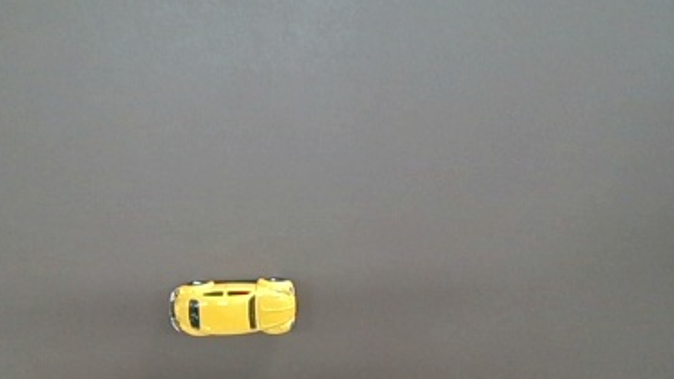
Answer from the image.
What's the real length of the yellow beetle car, longest dimension, in m? About 0.107 m
Is the yellow beetle car more than 0.11 m in width? Return a boolean. False
